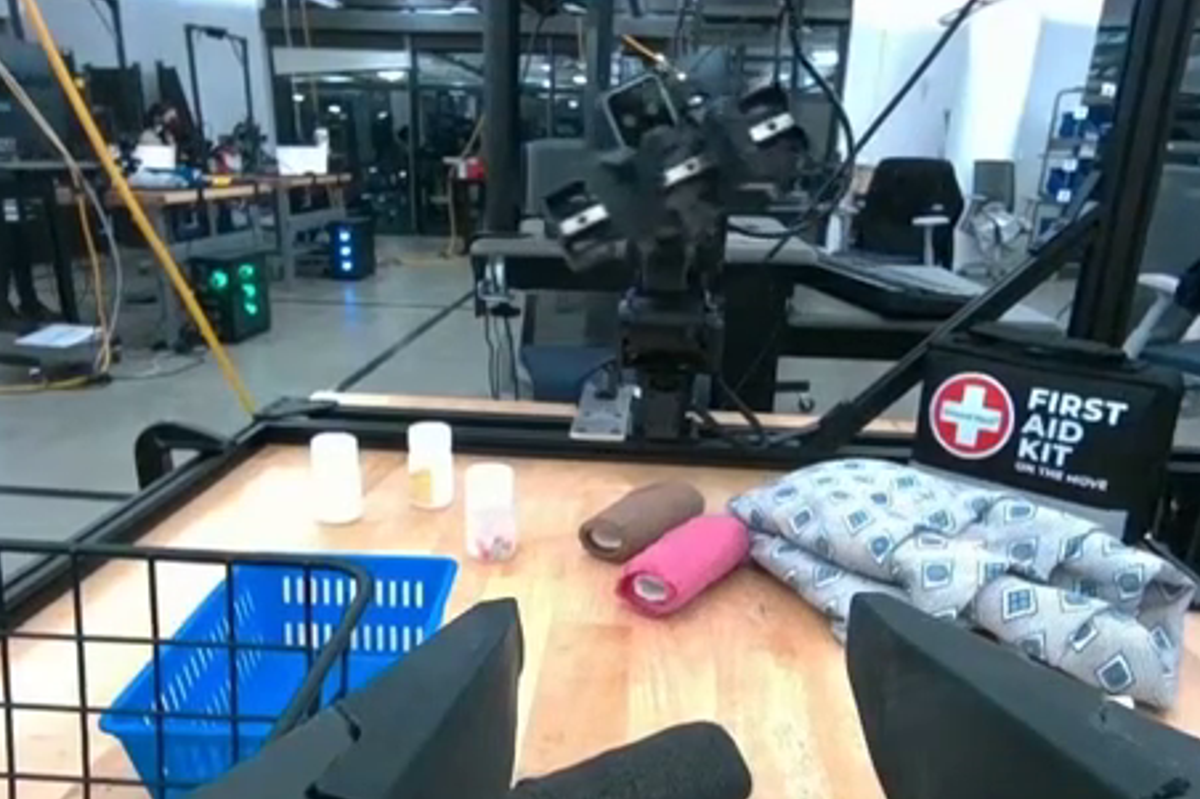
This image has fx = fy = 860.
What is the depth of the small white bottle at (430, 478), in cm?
65.8
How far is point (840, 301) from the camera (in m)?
1.188
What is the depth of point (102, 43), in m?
4.416
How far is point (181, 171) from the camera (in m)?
4.235
